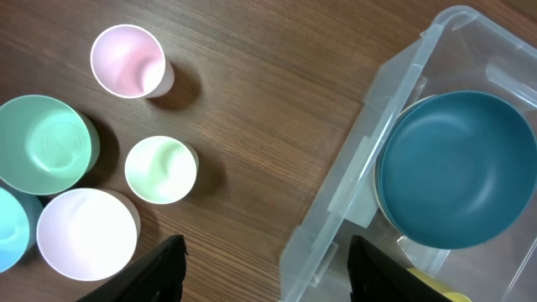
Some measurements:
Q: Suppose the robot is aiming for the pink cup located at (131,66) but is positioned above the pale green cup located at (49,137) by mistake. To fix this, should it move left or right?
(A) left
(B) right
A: B
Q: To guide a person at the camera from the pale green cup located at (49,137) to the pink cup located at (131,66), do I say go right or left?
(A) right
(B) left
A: A
